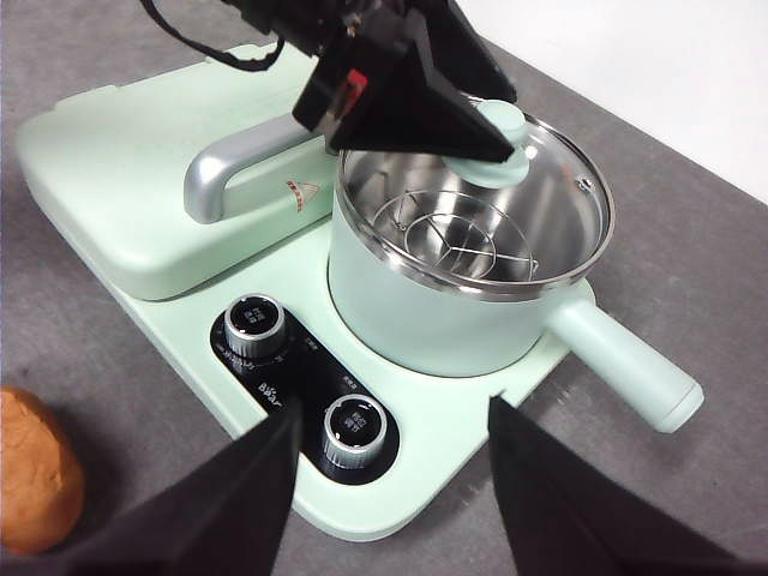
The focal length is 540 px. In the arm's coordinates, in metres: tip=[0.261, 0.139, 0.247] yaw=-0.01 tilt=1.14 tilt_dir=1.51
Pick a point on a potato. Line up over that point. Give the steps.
Potato: at (43, 480)
Where the gripper would land: below the image
Error right in the image ~ -0.151 m
Error up in the image ~ 0.049 m
Image right, in the arm's axes = (cos(yaw), sin(yaw)) = (cos(-0.01), sin(-0.01)) = (1.000, -0.010)
Image up, in the arm's axes = (-sin(yaw), cos(yaw)) = (0.010, 1.000)
Move = error right * image right + error up * image up = -0.151 * (1.000, -0.010) + 0.049 * (0.010, 1.000) = (-0.151, 0.051) m
Goal = tip + move = (0.261, 0.139) + (-0.151, 0.051) = (0.110, 0.190) m
Distance to move = sqrt((-0.151)**2 + 0.051**2) = 0.159 m
Lined up to begin with (within 0.02 m)? 0.159 >= 0.02, so no
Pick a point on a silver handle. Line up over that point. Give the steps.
Silver handle: at (249, 147)
Where the gripper would land: below the image
Error right in the image ~ -0.078 m
Error up in the image ~ 0.216 m
Image right, in the arm's axes = (cos(yaw), sin(yaw)) = (cos(-0.01), sin(-0.01)) = (1.000, -0.010)
Image up, in the arm's axes = (-sin(yaw), cos(yaw)) = (0.010, 1.000)
Move = error right * image right + error up * image up = -0.078 * (1.000, -0.010) + 0.216 * (0.010, 1.000) = (-0.076, 0.217) m
Goal = tip + move = (0.261, 0.139) + (-0.076, 0.217) = (0.185, 0.356) m
Distance to move = sqrt((-0.076)**2 + 0.217**2) = 0.230 m
Lined up to begin with (within 0.02 m)? 0.230 >= 0.02, so no
